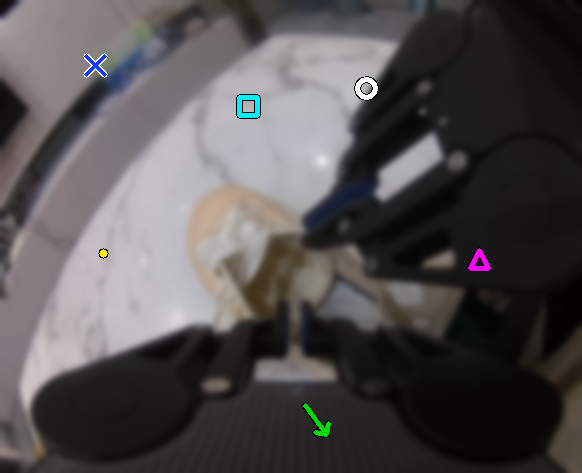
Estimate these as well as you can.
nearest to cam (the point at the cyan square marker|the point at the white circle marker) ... point at the white circle marker
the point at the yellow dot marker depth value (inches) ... 14.9
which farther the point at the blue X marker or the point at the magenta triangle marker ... point at the blue X marker
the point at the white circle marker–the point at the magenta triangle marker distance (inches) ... 15.1
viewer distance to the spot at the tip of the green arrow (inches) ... 1.7
